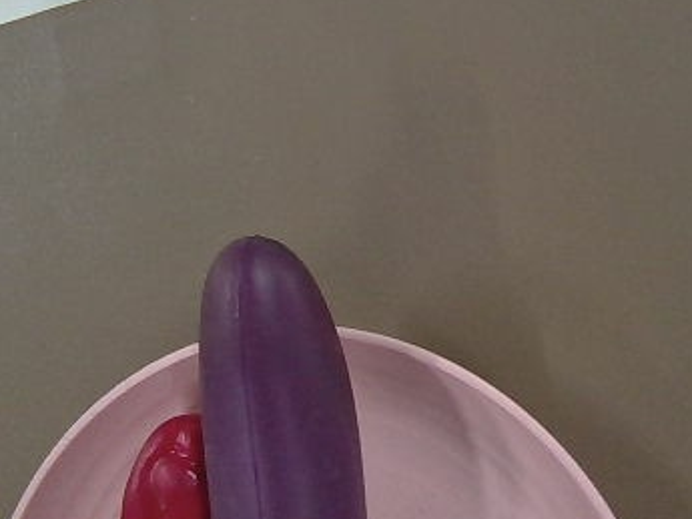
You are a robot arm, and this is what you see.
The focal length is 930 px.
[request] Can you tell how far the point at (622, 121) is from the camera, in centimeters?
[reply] 27.2 centimetres.
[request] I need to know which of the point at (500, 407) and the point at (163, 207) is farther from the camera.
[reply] The point at (163, 207).
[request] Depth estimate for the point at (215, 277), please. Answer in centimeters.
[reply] 24.0 centimetres.
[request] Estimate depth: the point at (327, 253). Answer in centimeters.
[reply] 29.8 centimetres.
